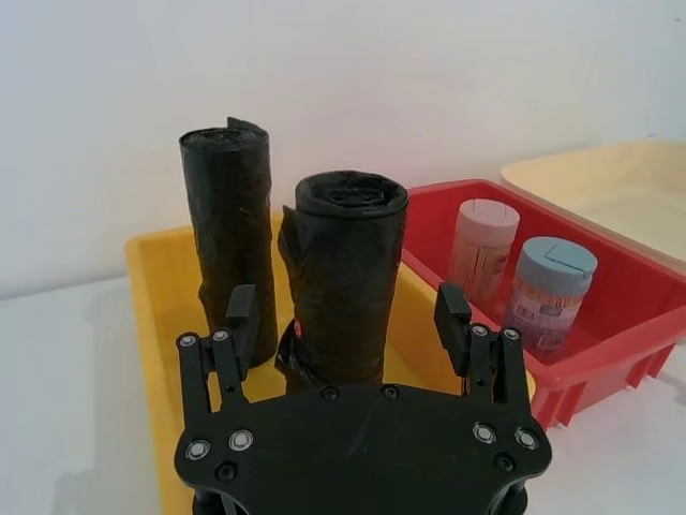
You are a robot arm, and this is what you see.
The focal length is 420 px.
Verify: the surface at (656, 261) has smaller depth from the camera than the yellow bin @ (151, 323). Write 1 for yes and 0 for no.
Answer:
0
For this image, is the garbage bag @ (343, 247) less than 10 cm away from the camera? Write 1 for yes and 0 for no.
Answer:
0
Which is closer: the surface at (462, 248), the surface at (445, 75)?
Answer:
the surface at (462, 248)
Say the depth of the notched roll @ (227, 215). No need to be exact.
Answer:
23 cm
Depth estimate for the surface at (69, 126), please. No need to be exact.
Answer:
33 cm
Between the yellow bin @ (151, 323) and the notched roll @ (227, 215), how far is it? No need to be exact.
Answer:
8 cm
